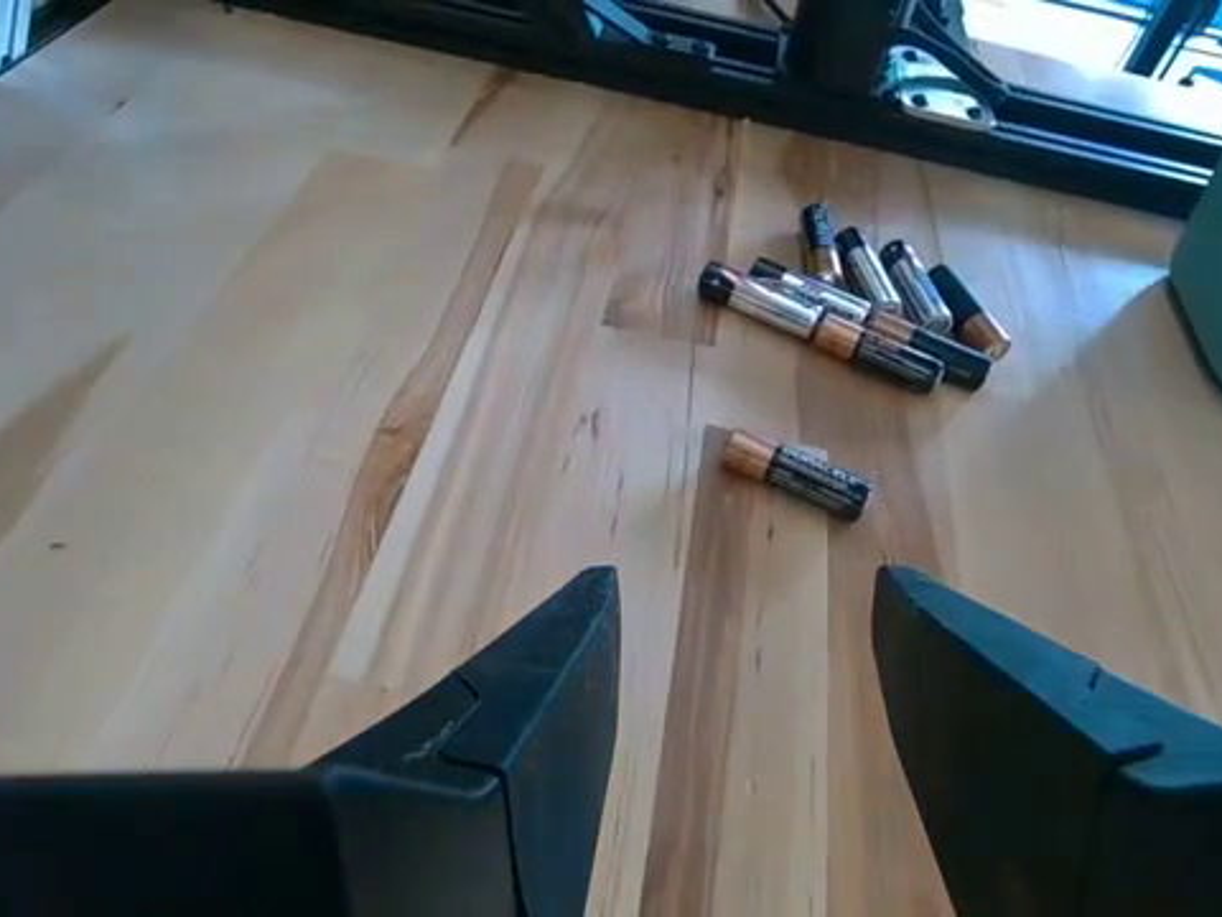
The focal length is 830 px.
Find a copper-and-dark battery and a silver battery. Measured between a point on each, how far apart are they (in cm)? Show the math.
Copper-and-dark battery: at (793, 469), depth ≈ 26.8 cm
Silver battery: at (927, 314), depth ≈ 33.5 cm
Gap across the image ≈ 8.9 cm
Depth gap = 33.5 − 26.8 = 6.7 cm
Total distance = √(gap across the image² + depth gap²) = √(8.9² + 6.7²) = 11.1 cm
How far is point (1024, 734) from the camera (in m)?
0.069
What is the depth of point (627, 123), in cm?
40.6
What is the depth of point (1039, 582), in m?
0.267
